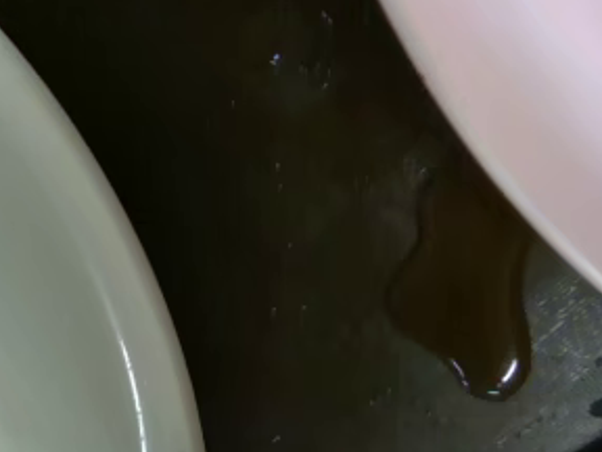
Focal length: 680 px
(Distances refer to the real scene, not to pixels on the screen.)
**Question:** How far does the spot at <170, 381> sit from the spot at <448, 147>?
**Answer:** Between the spot at <448, 147> and the spot at <170, 381>, the distance is 0.050 metres.

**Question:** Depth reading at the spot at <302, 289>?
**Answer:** The spot at <302, 289> sits 0.095 metres from the camera.

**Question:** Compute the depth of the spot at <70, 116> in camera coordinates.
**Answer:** Looking through the camera, the spot at <70, 116> is about 0.092 metres away.

